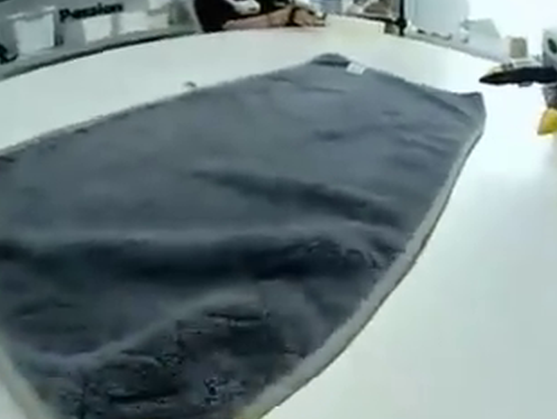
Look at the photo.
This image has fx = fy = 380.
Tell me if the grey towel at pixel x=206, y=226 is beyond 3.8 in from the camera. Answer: yes
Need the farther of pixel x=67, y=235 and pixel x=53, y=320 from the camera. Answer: Pixel x=67, y=235, it's more distant.
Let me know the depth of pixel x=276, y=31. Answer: About 54.6 in.
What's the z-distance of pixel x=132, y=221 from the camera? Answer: Roughly 8.2 in.
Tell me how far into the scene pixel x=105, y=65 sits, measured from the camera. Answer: Depth: 29.8 in.
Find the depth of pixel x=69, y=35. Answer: Maybe 80.9 in.
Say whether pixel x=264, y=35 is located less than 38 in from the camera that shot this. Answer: no
